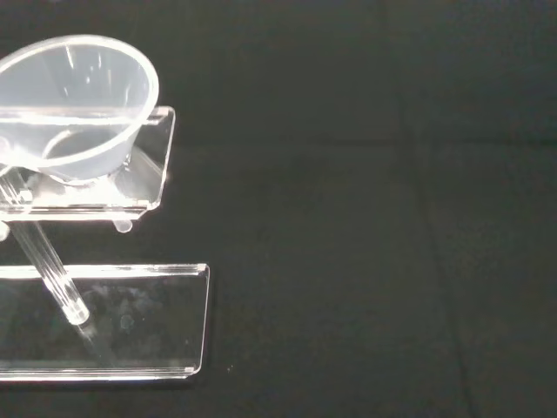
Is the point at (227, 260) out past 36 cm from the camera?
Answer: yes
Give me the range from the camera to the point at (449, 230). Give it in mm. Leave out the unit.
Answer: 486
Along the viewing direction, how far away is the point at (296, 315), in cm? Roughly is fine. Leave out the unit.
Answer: 43
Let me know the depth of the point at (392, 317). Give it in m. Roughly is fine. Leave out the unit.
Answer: 0.43
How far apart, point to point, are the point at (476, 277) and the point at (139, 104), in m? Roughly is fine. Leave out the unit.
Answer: 0.32
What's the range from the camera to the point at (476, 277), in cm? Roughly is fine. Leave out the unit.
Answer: 45
